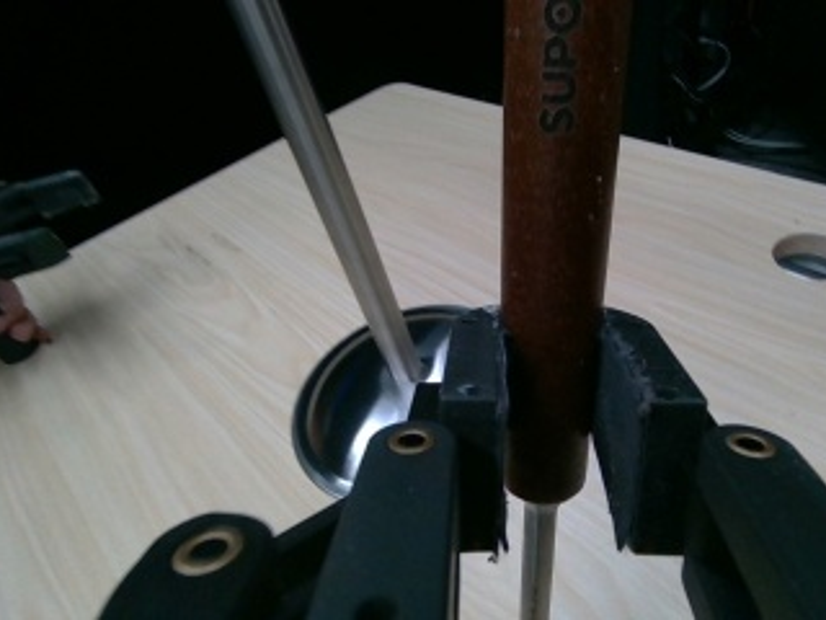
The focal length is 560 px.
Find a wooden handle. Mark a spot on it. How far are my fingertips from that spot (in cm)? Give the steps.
Where the fingertips would meet: at (536, 342), depth ~ 11.2 cm
Wooden handle: at (566, 32), depth ~ 7.3 cm
Ahead = object depth - fingertip depth = 7.3 - 11.2 = -3.9 cm
Right of the fingertips ~ 0.1 cm
Down from the fingertips ~ -4.3 cm
Straight-line distance = sqrt(ahead**2 + right**2 + down**2) = sqrt((-3.9)**2 + 0.1**2 + (-4.3)**2) = 5.8 cm
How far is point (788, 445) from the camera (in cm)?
6.8
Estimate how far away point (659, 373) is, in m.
0.078
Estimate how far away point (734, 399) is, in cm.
29.8
